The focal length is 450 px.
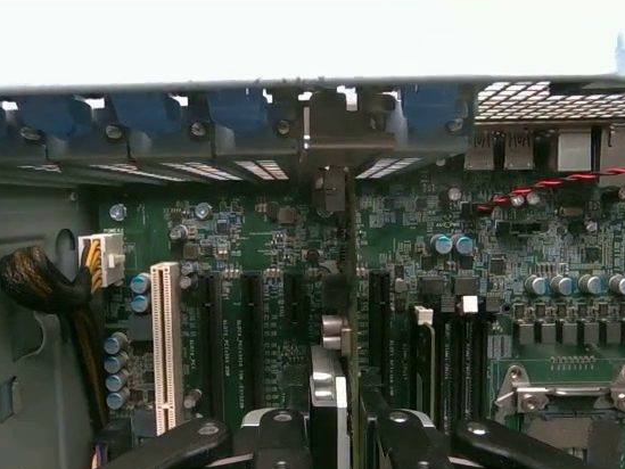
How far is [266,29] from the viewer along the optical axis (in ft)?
0.21

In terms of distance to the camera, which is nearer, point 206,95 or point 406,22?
point 406,22

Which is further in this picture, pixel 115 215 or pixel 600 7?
pixel 115 215

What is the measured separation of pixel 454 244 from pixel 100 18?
0.604 ft

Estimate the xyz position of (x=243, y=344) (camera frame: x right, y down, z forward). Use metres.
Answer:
(-0.034, 0.054, 0.218)

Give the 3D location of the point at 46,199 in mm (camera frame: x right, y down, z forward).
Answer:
(-112, -15, 186)

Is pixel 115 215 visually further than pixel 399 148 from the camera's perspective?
Yes

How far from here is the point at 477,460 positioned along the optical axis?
0.309 ft

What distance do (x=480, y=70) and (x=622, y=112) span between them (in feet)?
0.45

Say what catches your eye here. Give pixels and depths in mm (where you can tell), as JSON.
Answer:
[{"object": "gpu", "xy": [331, 411]}, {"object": "green motherboard", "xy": [491, 240], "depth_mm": 217}]

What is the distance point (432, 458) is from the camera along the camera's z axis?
8.7 cm

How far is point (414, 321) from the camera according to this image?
21.1cm

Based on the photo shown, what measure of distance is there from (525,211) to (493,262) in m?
0.03

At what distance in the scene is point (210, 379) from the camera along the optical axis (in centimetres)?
21.8

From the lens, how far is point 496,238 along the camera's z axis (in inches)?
8.52

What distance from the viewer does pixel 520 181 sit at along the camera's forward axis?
21.4 cm

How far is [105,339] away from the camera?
0.22 metres

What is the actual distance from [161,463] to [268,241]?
138 mm
